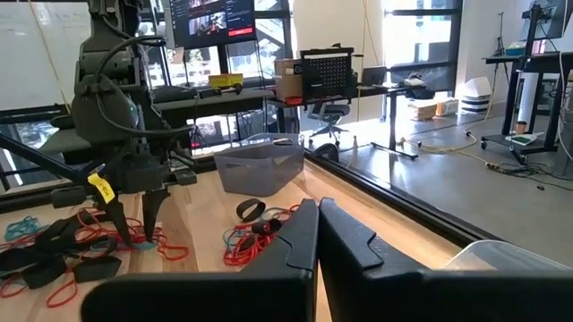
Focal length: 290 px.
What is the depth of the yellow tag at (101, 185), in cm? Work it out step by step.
True size ≈ 3.9 cm
Opposite edges: (92, 174), (112, 199)
Apparent size = √((112 - 92)² + (199 - 174)²) = 32 px
Depth = focal length · true size / apparent size = 290 · 3.9 / 32 = 35.3 cm
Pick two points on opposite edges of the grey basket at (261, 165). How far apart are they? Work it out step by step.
True size ≈ 19.4 cm
Opposite edges: (217, 165), (303, 165)
Apparent size = 303 - 217 = 86 px
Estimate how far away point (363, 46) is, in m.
3.91
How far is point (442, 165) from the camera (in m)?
2.95
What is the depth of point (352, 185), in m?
0.59
